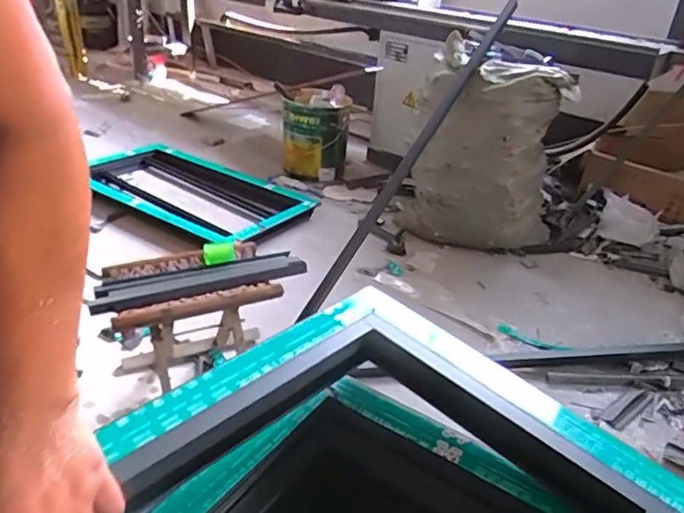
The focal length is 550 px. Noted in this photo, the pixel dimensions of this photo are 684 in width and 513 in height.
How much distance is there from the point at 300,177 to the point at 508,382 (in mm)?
1822

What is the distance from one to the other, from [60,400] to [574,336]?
134.8cm

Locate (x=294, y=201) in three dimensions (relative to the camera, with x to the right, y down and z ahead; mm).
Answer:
(-178, -207, 2113)

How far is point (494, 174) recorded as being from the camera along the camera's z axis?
173.4 cm

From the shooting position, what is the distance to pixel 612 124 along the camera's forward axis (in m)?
2.477

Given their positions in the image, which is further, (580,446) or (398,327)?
(398,327)

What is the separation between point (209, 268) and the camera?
47.07 inches

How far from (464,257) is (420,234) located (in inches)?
8.16

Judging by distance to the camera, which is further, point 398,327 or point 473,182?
point 473,182

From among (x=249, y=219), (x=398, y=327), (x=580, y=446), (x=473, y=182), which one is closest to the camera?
(x=580, y=446)

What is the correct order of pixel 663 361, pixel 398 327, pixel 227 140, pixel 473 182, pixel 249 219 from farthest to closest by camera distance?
pixel 227 140 → pixel 249 219 → pixel 473 182 → pixel 663 361 → pixel 398 327

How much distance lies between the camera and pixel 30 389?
1.346ft

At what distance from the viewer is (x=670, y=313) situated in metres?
1.631

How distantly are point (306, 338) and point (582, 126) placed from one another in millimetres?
2440

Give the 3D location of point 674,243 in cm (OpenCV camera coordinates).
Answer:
(121.0, -4.6, 194.3)

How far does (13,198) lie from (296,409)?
1.304ft

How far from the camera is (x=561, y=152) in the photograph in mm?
2452

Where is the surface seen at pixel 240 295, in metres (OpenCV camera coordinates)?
(-0.203, 0.078, 1.124)

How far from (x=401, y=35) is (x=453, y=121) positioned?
797mm

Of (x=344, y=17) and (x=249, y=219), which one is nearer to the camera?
(x=249, y=219)

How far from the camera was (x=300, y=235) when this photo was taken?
195.0cm

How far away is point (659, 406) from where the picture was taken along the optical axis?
1286 mm

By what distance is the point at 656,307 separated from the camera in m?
1.658
